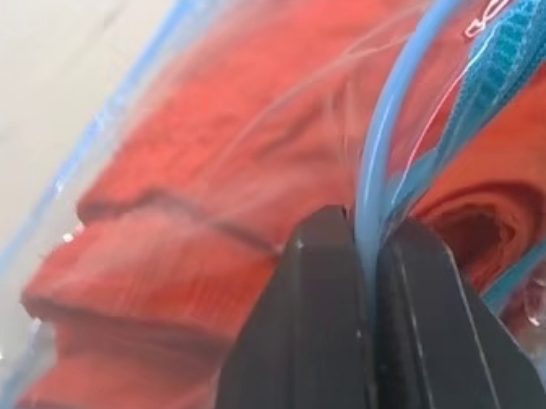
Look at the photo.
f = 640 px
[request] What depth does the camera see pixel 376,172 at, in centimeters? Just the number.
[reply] 8.6
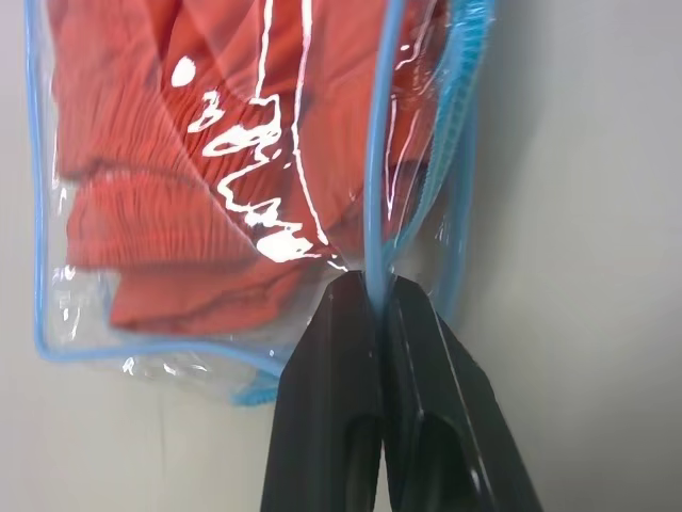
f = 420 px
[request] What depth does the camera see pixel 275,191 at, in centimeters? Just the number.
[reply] 11.5
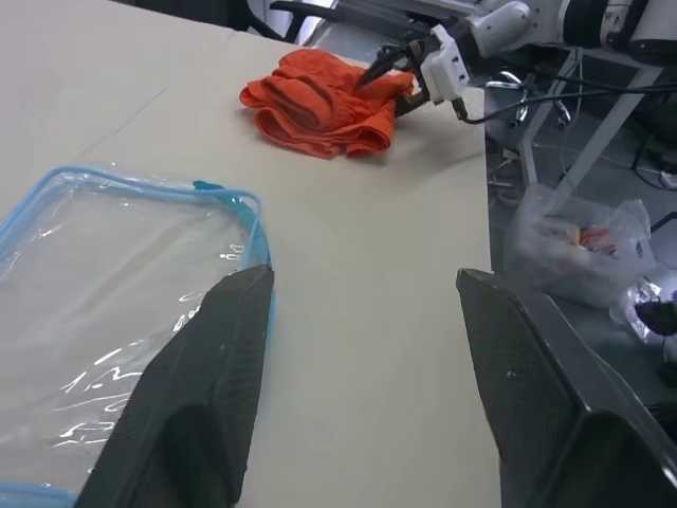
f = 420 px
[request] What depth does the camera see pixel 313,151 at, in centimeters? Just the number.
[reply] 42.9
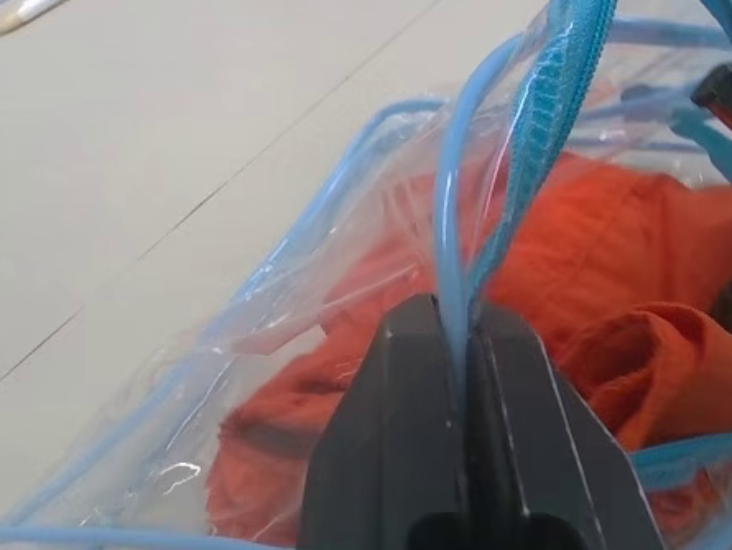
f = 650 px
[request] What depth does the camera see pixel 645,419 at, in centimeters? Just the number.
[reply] 11.4
